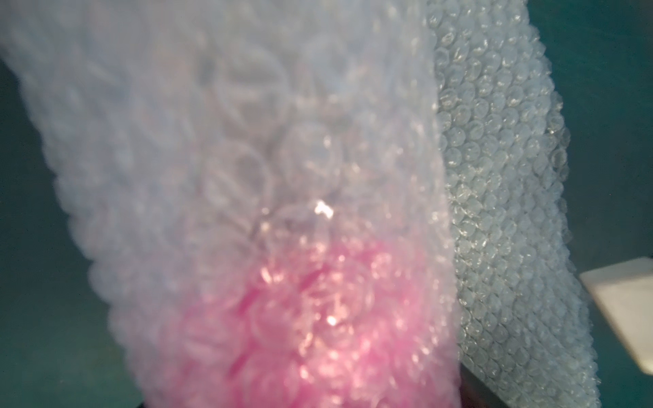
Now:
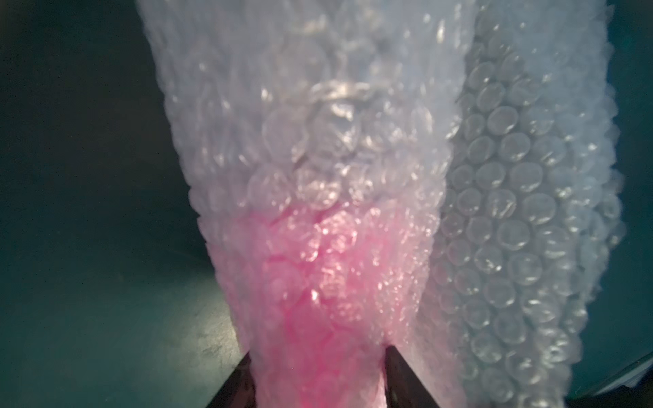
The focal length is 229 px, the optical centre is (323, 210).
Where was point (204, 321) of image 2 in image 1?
hidden
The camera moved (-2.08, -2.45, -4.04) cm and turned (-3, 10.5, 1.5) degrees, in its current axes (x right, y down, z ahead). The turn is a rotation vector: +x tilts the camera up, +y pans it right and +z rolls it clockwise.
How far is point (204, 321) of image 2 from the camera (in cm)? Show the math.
In image 1: hidden, so can't triangulate
Estimated depth ≈ 13.9 cm
